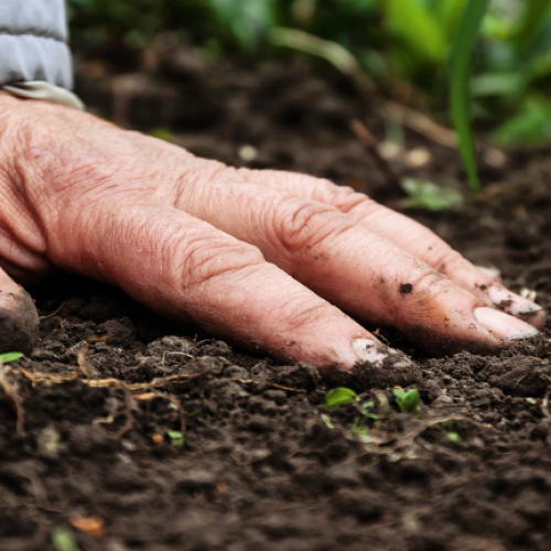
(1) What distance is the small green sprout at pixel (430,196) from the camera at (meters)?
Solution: Approx. 0.333 m.
